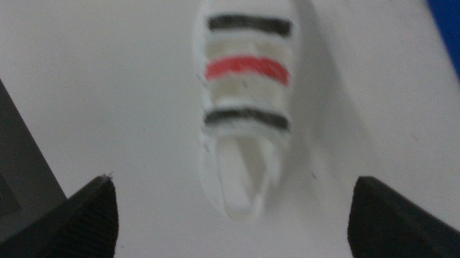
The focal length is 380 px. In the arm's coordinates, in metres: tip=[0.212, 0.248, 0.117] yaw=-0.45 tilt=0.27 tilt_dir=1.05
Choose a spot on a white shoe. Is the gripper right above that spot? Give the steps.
White shoe: at (246, 97)
Going straight down, the gripper lands at: (220, 155)
Gap right in the picture ≈ 0.013 m
Gap up in the picture ≈ 0.031 m
Picture right, in the arm's axes = (cos(yaw), sin(yaw)) = (cos(-0.45), sin(-0.45)) = (0.900, -0.435)
Picture up, in the arm's axes = (-sin(yaw), cos(yaw)) = (0.435, 0.900)
Move = gap right × picture right + gap up × picture up = 0.013 × (0.900, -0.435) + 0.031 × (0.435, 0.900) = (0.025, 0.022) m
New position = tip + move = (0.212, 0.248) + (0.025, 0.022) = (0.237, 0.270) m
Length of the move = √(0.025² + 0.022²) = 0.033 m
Lined up (within 0.02 m)? 0.033 ≥ 0.02, so no
